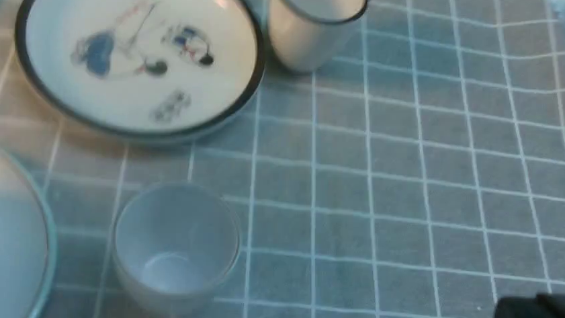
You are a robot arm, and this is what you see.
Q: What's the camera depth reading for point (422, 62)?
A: 57.1 cm.
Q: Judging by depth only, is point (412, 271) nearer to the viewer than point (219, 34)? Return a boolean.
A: True
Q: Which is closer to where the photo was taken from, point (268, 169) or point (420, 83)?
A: Point (268, 169) is nearer.
